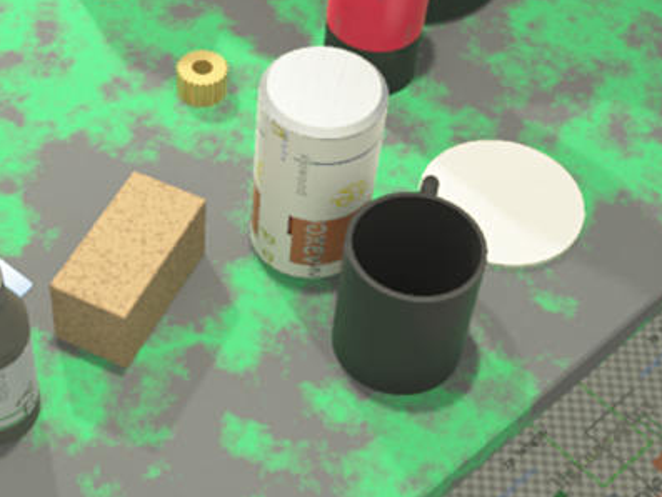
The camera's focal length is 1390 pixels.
the spot at pixel x=322, y=209 distance to camera:
73.2 cm
the spot at pixel x=426, y=391 camera distance:
74.2 cm
the spot at pixel x=70, y=377 or the gear at x=202, y=79 farther away:
the gear at x=202, y=79
the mug at x=414, y=264 depth (from camera):
76.1 cm
the spot at pixel x=322, y=457 camera distance:
71.2 cm
distance from camera to the spot at pixel x=104, y=292:
70.7 cm
the spot at pixel x=617, y=471 camera depth:
152.9 cm
